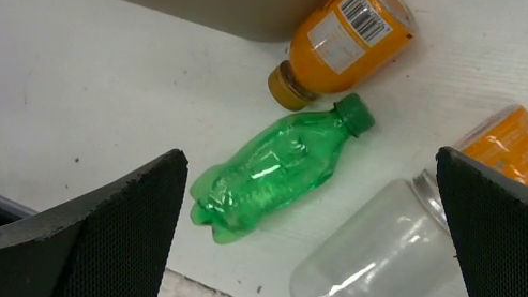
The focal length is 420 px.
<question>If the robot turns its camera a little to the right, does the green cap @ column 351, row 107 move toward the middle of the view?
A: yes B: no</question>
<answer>A: yes</answer>
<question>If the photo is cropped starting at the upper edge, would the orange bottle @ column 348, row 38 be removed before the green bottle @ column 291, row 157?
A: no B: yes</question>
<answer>B: yes</answer>
